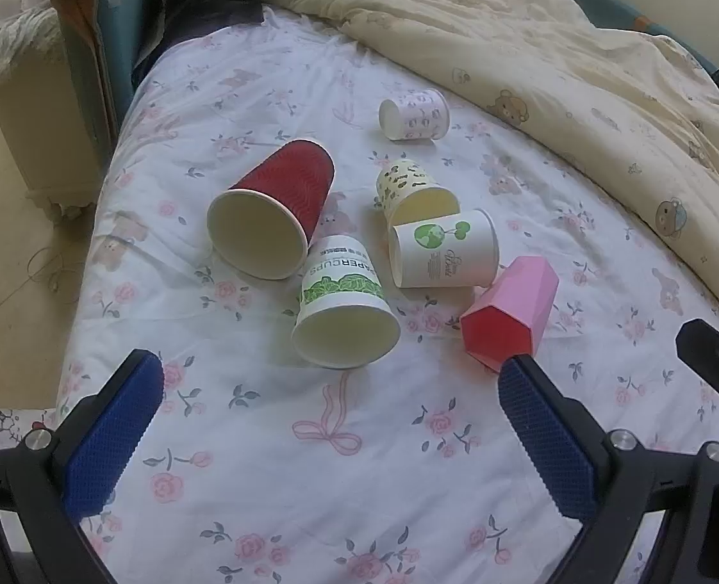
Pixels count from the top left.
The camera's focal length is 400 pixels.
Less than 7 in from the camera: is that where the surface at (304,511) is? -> No
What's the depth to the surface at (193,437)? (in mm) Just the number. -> 232
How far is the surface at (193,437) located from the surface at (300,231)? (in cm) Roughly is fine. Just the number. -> 16
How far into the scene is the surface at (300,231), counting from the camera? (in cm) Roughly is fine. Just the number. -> 28
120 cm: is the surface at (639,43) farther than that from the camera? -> No
